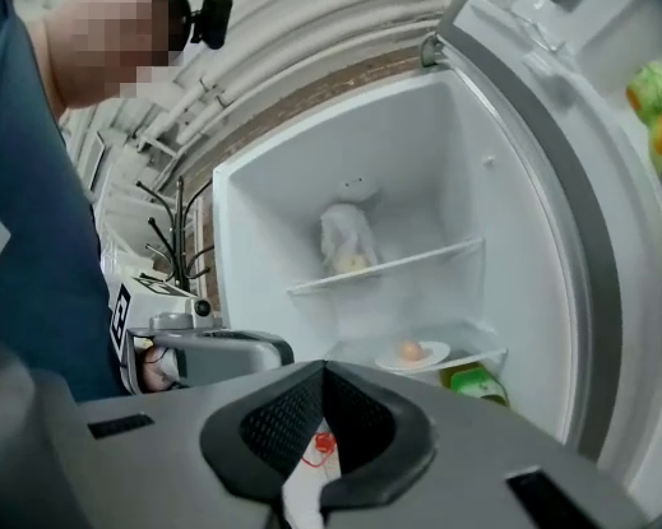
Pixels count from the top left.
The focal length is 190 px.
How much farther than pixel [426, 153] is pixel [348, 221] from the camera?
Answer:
12.2 cm
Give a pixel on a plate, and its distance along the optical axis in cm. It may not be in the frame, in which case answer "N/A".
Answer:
[435, 352], 33.4 cm
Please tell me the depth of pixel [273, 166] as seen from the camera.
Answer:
32.7 cm
